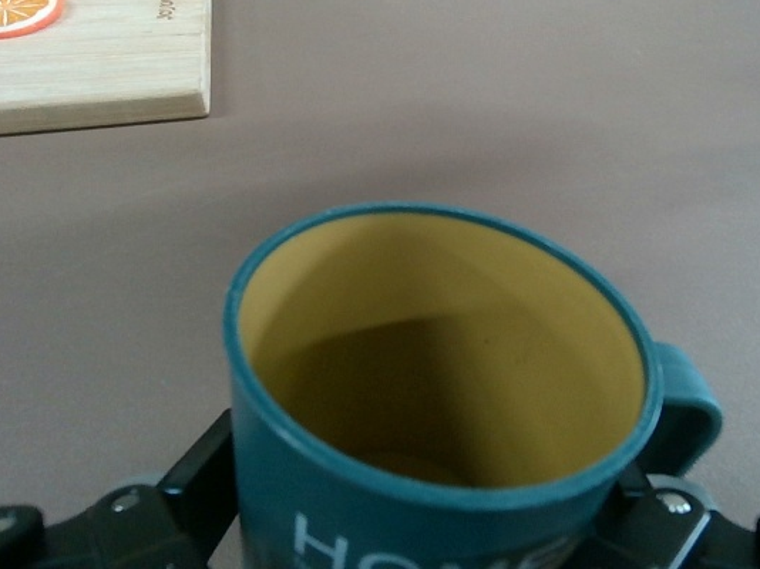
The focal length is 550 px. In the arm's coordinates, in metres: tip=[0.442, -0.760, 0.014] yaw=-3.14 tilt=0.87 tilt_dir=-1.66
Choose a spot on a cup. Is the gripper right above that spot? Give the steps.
Cup: pixel (436, 357)
Going straight down, the gripper lands at: (418, 442)
Error right in the picture ≈ 0.003 m
Error up in the picture ≈ 0.009 m
Picture right, in the arm's axes = (cos(yaw), sin(yaw)) = (cos(-3.14), sin(-3.14)) = (-1.000, -0.002)
Picture up, in the arm's axes = (-sin(yaw), cos(yaw)) = (0.002, -1.000)
Move = error right × picture right + error up × picture up = 0.003 × (-1.000, -0.002) + 0.009 × (0.002, -1.000) = (-0.003, -0.009) m
Goal = tip + move = (0.442, -0.760) + (-0.003, -0.009) = (0.439, -0.769) m
Length of the move = √((-0.003)² + (-0.009)²) = 0.009 m
Lined up (within 0.02 m)? 0.009 < 0.02, so yes
